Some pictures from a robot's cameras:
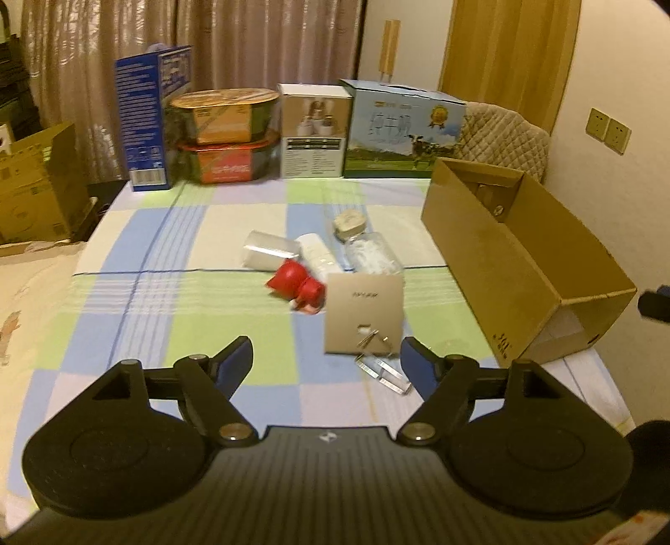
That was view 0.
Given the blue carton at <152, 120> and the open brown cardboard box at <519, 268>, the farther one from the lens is the blue carton.
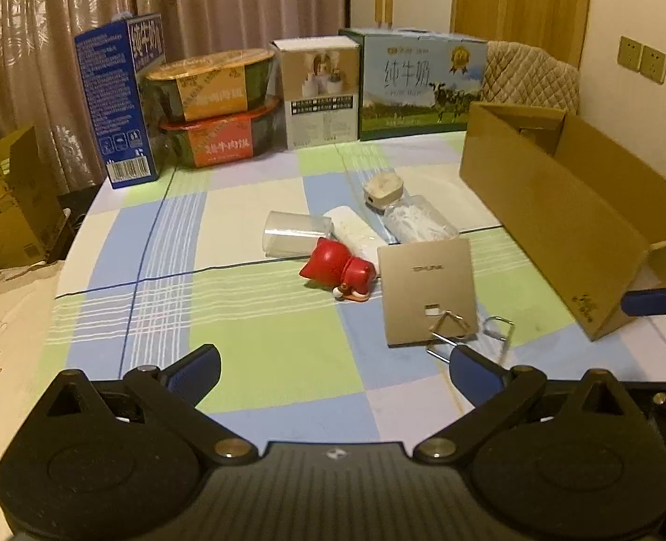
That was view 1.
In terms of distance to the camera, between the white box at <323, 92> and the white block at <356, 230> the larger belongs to the white box.
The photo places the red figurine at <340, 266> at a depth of 34 cm.
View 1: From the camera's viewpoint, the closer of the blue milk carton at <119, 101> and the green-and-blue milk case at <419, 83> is the blue milk carton.
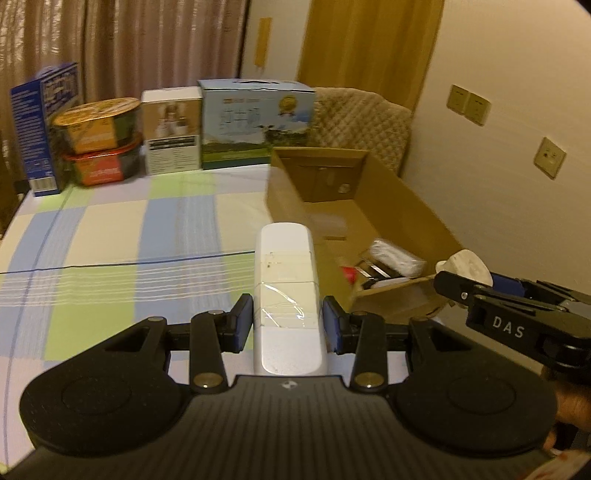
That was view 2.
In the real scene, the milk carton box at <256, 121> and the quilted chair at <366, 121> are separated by 40 cm, point to point.
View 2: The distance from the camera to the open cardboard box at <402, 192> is 46 cm.
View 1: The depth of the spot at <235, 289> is 36 cm.
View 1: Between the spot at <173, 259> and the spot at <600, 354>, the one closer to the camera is the spot at <600, 354>.
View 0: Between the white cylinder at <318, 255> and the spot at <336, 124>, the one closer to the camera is the white cylinder at <318, 255>.
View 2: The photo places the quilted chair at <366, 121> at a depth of 82 cm.
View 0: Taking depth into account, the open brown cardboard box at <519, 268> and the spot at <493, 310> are 7 cm apart.
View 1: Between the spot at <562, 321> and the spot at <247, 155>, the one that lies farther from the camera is the spot at <247, 155>.
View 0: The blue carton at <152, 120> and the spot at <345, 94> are 37 cm apart.
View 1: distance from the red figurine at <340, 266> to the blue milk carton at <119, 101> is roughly 42 cm
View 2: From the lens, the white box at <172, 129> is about 53 cm away.
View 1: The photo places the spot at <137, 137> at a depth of 46 cm.
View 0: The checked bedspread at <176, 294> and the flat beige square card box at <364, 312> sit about 24 cm from each other.
